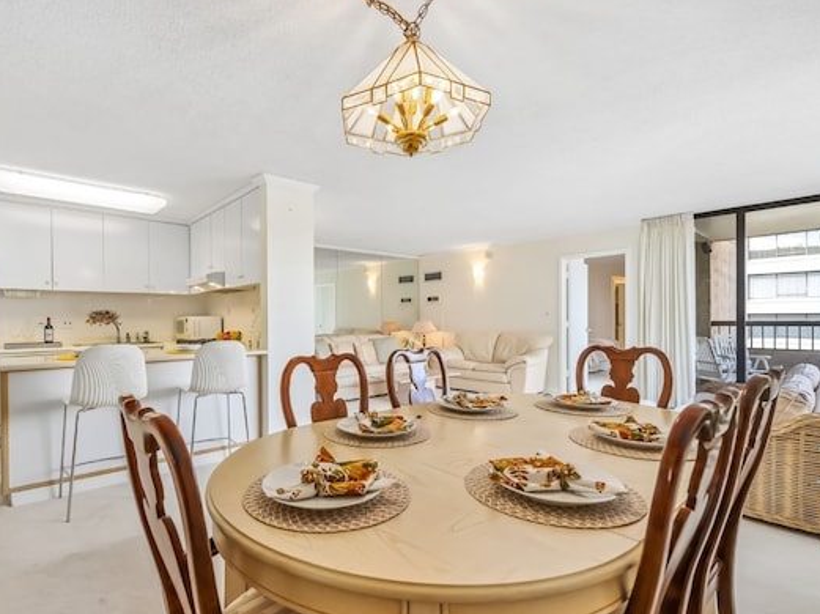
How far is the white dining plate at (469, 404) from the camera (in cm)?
181.2
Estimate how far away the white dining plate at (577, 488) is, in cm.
90.0
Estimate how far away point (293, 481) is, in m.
0.905
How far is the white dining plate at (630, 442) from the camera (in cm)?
130.0
